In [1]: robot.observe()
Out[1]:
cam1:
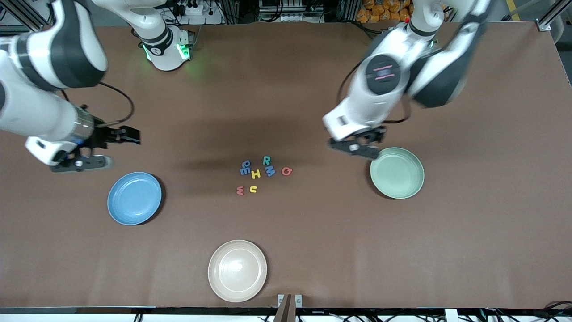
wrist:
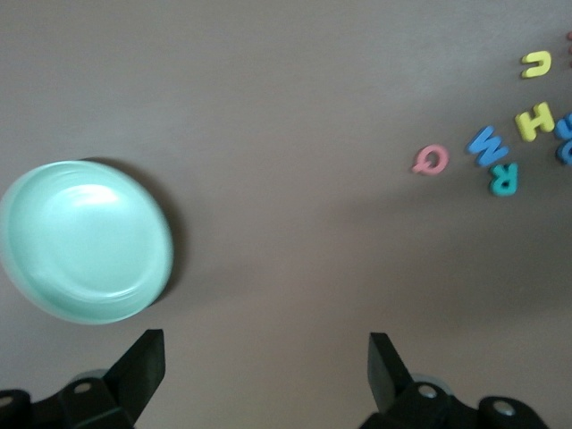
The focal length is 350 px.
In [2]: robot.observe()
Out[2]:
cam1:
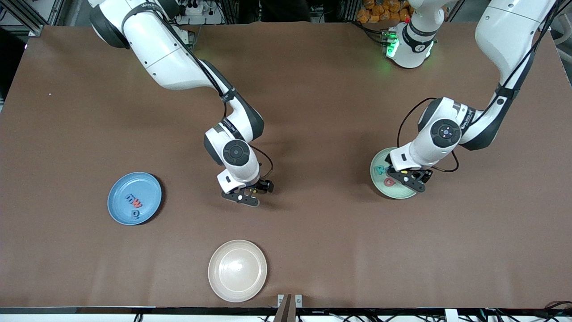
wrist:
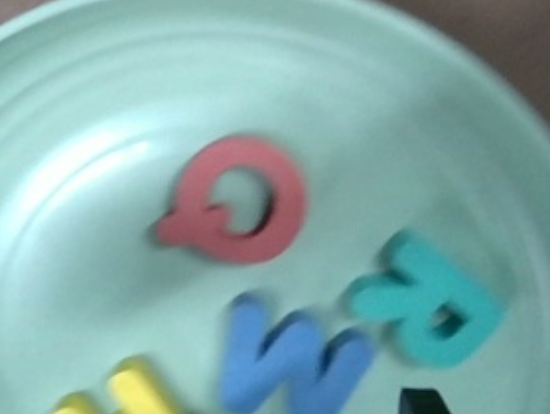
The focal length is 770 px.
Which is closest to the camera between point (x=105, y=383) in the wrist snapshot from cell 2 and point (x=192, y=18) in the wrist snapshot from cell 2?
Point (x=192, y=18) in the wrist snapshot from cell 2.
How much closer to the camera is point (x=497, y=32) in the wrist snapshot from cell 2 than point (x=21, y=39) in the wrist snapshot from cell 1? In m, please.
0.177 meters.
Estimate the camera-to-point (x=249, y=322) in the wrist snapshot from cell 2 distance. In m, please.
0.204 meters.
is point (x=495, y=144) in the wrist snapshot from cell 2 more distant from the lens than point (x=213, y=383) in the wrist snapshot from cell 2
No.
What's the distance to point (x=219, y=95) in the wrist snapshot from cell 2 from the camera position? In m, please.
0.192 meters.
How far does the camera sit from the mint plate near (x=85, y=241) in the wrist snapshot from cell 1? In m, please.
0.422 meters.
